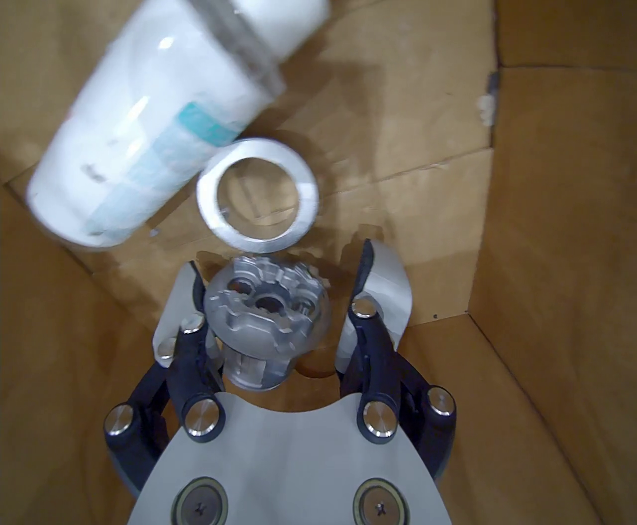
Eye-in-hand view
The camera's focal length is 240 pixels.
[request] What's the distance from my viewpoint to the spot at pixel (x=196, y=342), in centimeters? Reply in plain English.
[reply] The camera is 8.0 cm from the spot at pixel (x=196, y=342).
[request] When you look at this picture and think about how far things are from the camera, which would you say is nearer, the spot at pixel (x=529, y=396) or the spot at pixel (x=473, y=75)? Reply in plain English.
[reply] The spot at pixel (x=473, y=75) is closest.
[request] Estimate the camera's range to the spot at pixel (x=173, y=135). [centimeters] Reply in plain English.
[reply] I'd say 6.9 cm.
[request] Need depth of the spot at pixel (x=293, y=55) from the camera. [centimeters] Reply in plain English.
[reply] Looks like 7.9 cm.
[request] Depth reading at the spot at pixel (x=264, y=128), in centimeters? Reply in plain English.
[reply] Around 9.3 cm.
